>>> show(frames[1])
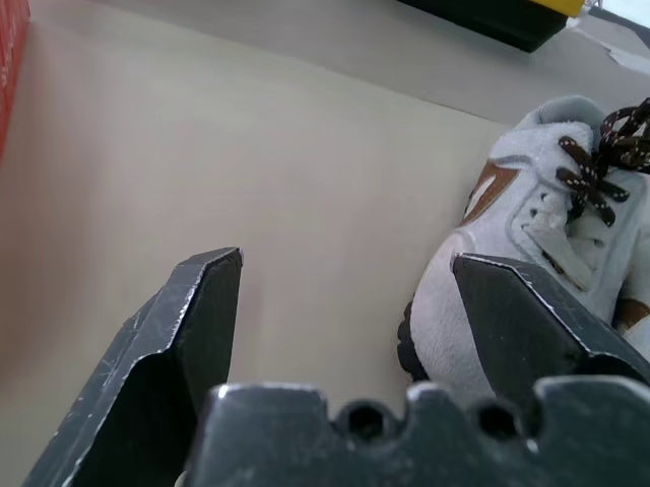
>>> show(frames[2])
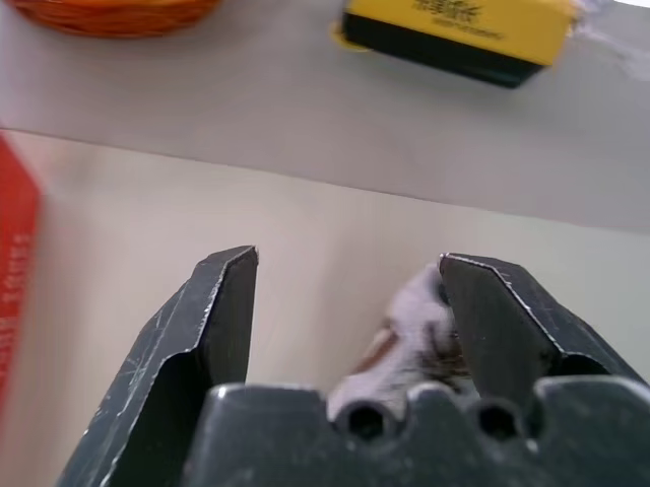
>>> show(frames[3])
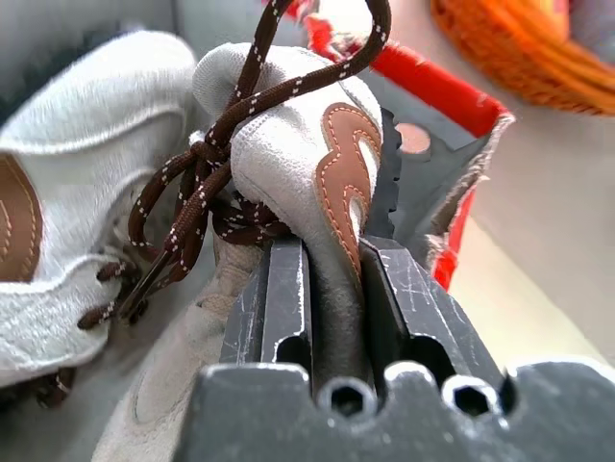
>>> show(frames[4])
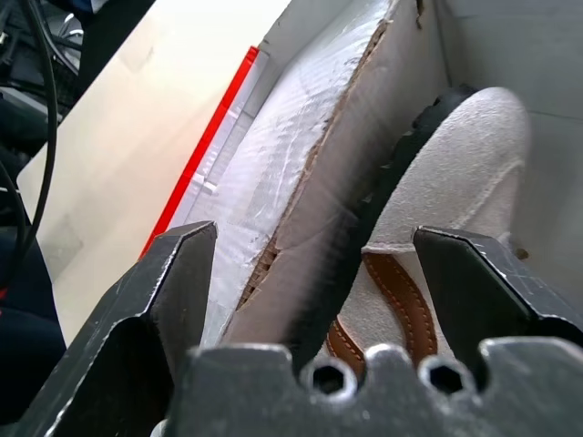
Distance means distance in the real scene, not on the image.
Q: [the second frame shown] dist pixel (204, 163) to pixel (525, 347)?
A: Somewhere around 198 mm.
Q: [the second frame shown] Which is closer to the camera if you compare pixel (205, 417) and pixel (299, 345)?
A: Should be pixel (205, 417).
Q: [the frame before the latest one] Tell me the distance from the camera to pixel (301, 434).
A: Its depth is about 42 mm.
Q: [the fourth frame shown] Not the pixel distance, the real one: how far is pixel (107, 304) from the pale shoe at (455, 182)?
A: Around 106 mm.
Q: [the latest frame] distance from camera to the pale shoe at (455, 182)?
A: It's 118 mm away.
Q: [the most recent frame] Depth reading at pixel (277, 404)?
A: The camera is 50 mm from pixel (277, 404).
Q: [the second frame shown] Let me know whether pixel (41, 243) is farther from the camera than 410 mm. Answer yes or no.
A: No
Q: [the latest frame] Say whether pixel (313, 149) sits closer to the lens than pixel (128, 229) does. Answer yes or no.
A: Yes
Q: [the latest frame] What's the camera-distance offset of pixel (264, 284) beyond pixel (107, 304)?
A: Around 56 mm deeper.
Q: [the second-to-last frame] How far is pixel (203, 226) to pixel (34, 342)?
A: Close to 74 mm.
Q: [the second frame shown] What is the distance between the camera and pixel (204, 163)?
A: Depth: 226 mm.
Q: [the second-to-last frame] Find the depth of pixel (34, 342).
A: It's roughly 119 mm from the lens.
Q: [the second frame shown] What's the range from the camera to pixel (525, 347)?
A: About 67 mm from the camera.
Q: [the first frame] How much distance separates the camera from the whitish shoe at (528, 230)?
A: About 158 mm from the camera.
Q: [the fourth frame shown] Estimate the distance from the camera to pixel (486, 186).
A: Pixel (486, 186) sits about 117 mm away.
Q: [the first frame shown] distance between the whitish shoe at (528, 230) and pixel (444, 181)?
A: Close to 77 mm.
